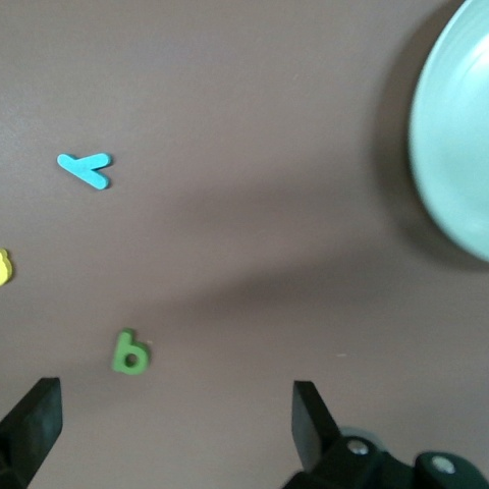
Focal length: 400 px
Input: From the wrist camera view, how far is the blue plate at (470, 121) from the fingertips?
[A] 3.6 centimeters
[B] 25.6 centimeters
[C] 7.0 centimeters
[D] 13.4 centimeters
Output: B
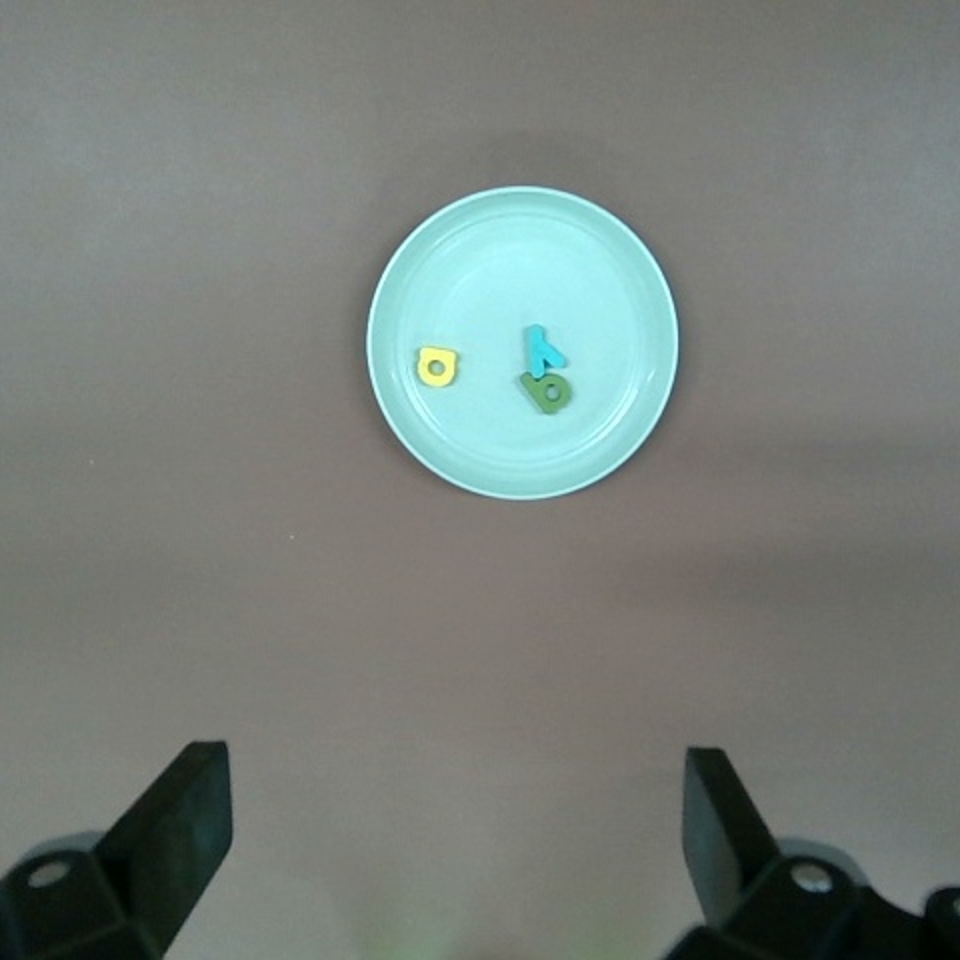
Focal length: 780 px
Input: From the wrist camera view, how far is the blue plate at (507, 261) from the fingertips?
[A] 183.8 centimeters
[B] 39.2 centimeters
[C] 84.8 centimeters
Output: B
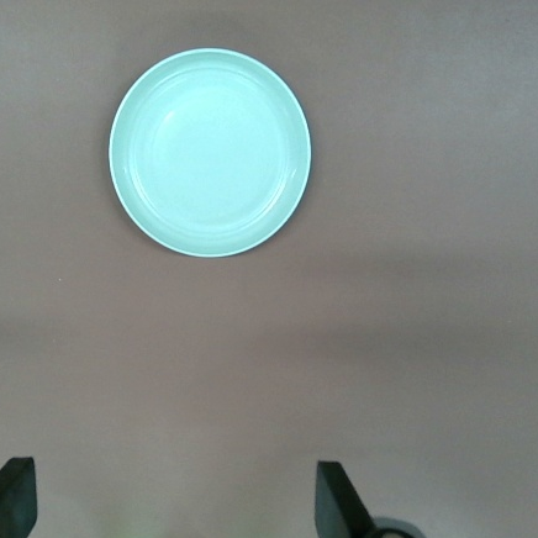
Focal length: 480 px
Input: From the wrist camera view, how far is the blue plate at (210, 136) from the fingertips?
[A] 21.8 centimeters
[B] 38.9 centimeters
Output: B
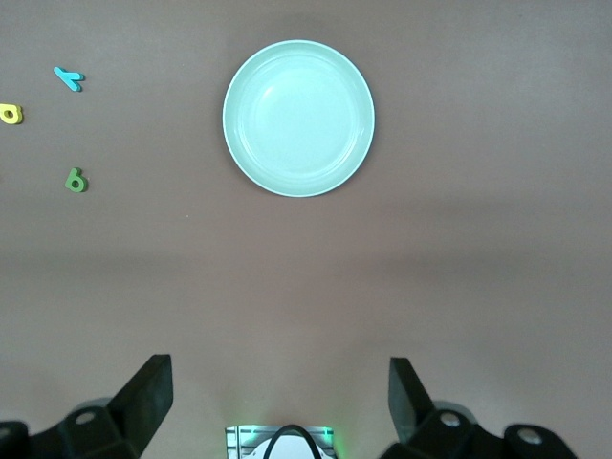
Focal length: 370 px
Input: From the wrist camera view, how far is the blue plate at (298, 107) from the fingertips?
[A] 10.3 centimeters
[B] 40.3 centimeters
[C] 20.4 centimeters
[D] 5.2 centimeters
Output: B
